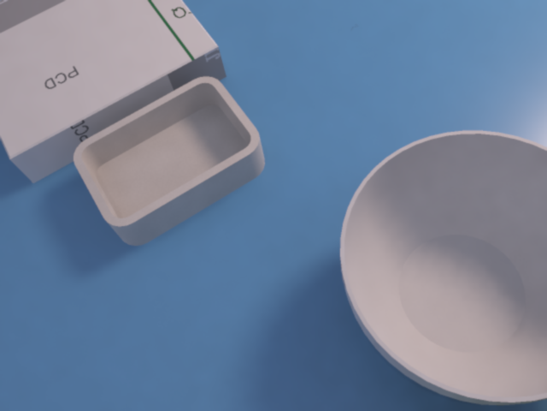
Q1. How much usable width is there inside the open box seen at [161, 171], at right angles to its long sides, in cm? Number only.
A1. 4.6

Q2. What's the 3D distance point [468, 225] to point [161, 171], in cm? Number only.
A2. 14.7

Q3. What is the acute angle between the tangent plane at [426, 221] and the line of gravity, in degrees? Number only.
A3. 52

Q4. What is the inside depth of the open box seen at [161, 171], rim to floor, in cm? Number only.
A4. 1.8

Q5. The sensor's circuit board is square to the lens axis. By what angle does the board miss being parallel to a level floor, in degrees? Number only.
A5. 27

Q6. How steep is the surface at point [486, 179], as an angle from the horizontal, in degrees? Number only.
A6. 62

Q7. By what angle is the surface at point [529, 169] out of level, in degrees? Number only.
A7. 78

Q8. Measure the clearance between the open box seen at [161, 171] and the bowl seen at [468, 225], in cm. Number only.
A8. 5.9

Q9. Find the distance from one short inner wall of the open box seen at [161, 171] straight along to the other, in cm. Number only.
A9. 7.2

